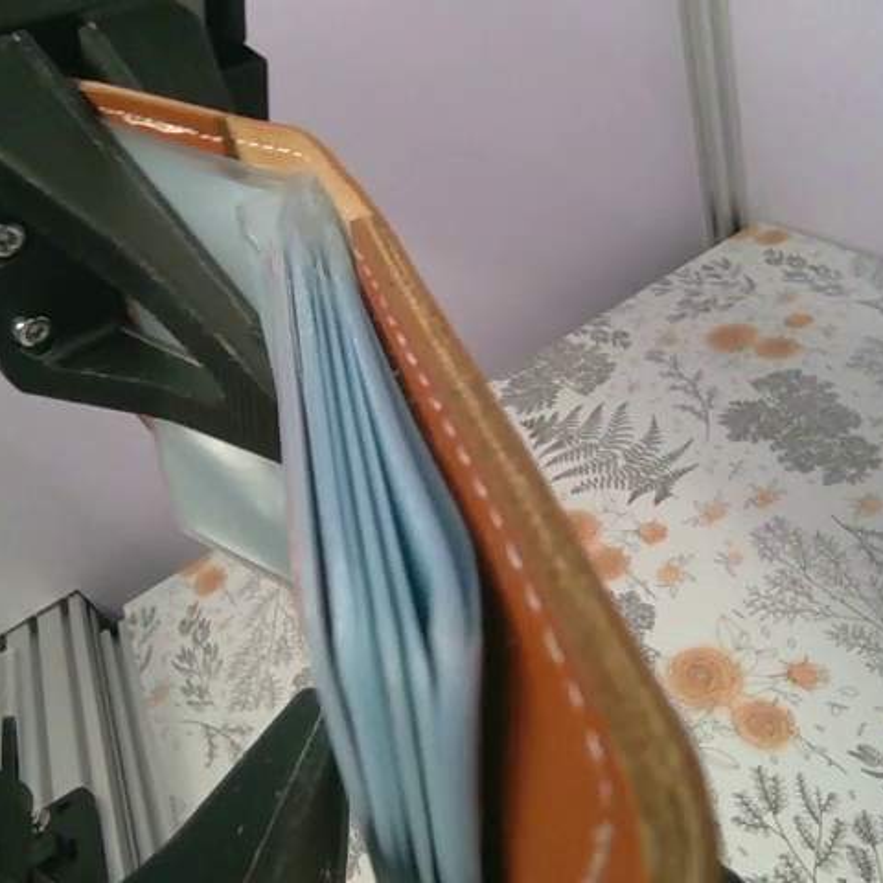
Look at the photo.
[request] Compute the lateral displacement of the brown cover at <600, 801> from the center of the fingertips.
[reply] 10 millimetres right
